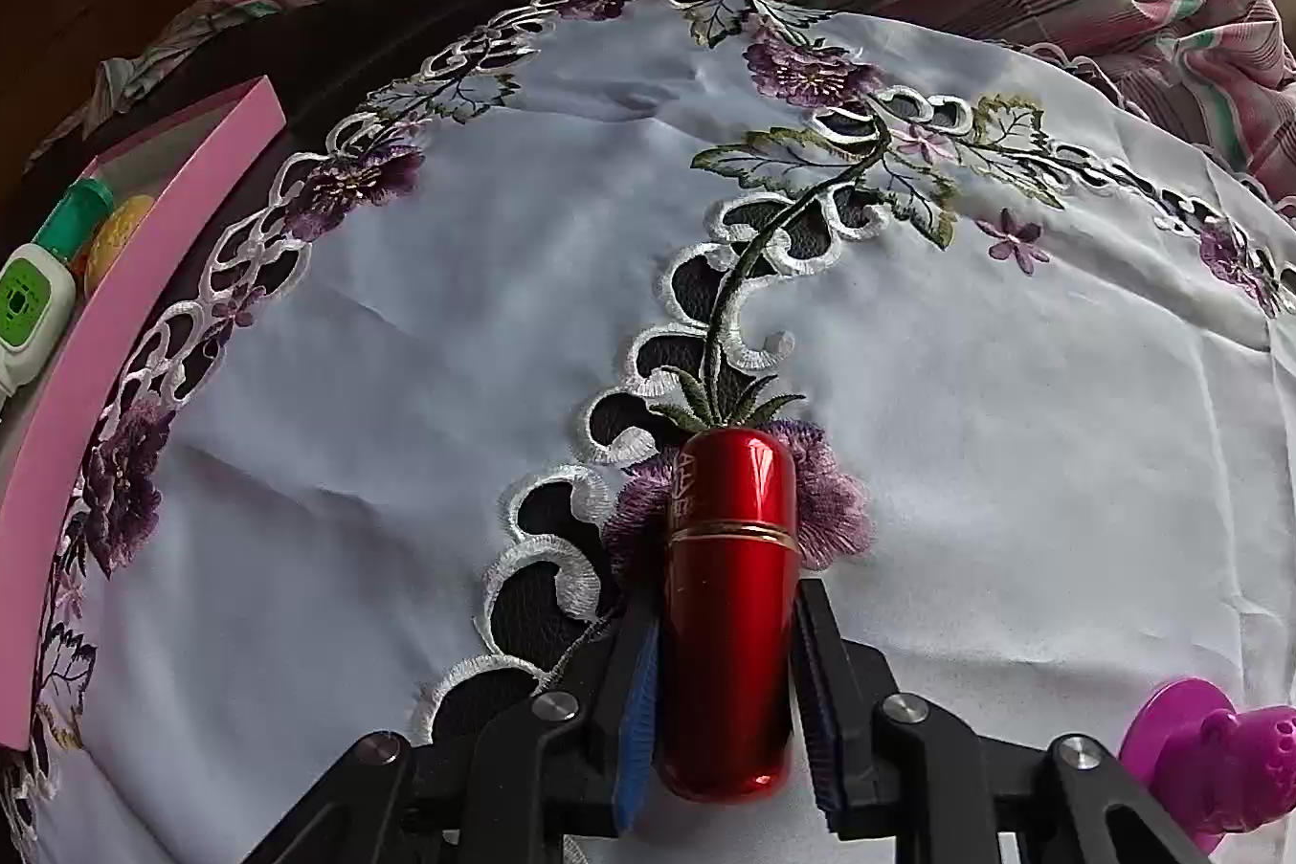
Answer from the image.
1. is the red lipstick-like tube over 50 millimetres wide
No.
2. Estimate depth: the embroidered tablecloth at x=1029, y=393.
I'd say 155 millimetres.
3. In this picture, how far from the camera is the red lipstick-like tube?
Maybe 100 millimetres.
